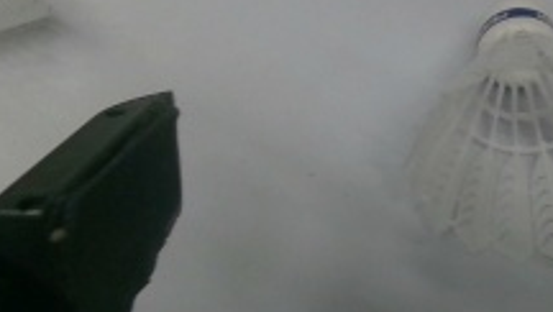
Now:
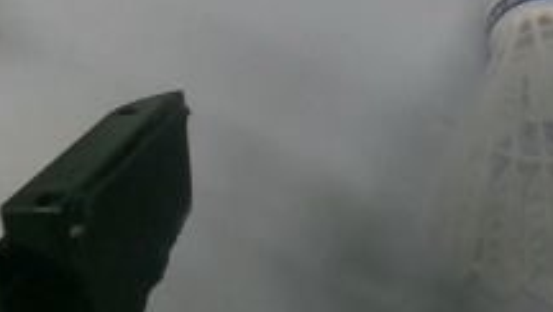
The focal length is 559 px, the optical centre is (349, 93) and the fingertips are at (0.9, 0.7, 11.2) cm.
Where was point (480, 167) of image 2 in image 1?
[460, 146]
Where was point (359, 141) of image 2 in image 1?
[362, 126]
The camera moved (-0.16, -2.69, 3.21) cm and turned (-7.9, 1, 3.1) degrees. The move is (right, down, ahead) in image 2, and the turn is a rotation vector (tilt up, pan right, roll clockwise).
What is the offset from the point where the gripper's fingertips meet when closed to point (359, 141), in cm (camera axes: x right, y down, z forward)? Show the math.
Same point in image 1: (362, 126)
Lens distortion: small
Without the rotation = (362, 126) rotated by (7.9, -1, -3.1) degrees = (352, 48)
Shift in y = 48 − 141 = -93 px
Pixels from centre = 48 − 93 = -45 px
Depth = (focal length × move down − pixels from centre × move ahead) / shift = (559 × (-2.69) − (-45) × 3.21) / (-93) = (-1503.71 − (-144.45)) / (-93) = -1359.26 / (-93) = 14.6 cm
Right of the camera = (x − centre x) × depth / focal length = (359 − 349) × 14.6 / 559 = 0.3 cm
Down from the camera = (y − centre y) × depth / focal length = (141 − 93) × 14.6 / 559 = 1.3 cm
From the fingertips = (right, down, depth) − fingertips = (0.3, 1.3, 14.6) − (0.9, 0.7, 11.2) = (-0.6, 0.6, 3.4) cm
Between the fingers? no
